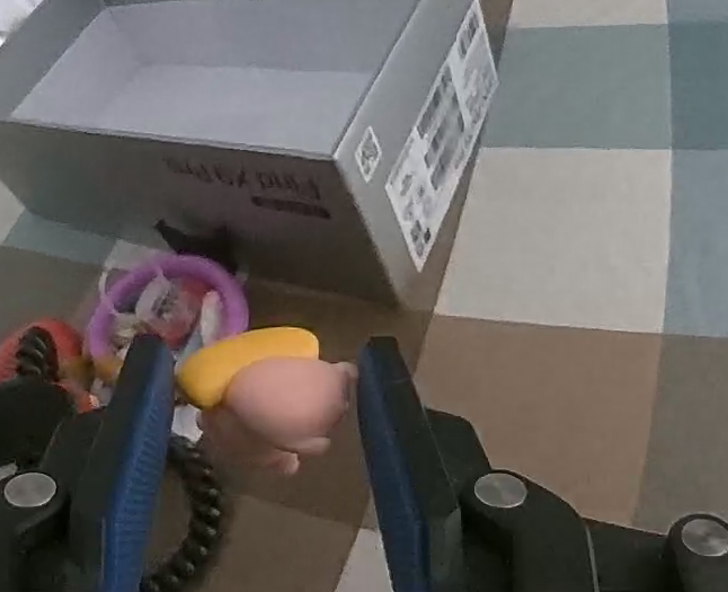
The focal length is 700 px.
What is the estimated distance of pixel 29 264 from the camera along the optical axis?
0.260 metres

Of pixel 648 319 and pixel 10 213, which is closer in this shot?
pixel 648 319

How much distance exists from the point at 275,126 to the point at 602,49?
5.00 inches

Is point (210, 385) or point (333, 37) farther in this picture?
point (333, 37)

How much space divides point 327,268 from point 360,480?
0.060 m

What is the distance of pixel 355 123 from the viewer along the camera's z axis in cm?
15.4

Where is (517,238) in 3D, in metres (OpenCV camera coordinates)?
(0.045, -0.016, 0.201)

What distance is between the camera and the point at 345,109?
0.818 feet

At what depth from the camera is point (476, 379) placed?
7.15 inches

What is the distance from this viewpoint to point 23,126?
0.204 meters

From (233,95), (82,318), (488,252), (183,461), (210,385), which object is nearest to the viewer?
(210,385)

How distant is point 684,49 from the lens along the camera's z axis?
0.217 meters

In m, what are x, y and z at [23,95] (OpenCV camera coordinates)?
(-0.144, -0.082, 0.260)

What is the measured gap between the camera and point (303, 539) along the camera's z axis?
0.558 ft

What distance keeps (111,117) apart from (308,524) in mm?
213

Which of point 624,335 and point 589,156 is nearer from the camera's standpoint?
point 624,335

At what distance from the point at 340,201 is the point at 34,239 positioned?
0.169 m

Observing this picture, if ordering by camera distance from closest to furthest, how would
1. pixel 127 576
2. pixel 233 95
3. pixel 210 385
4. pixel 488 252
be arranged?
pixel 127 576, pixel 210 385, pixel 488 252, pixel 233 95

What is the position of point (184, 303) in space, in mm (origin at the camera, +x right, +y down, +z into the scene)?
(-52, 3, 199)

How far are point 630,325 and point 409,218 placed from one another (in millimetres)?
67

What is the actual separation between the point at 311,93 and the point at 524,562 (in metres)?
0.221

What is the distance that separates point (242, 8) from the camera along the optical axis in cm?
25.4

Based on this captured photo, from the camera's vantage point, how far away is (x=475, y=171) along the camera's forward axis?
21.9cm
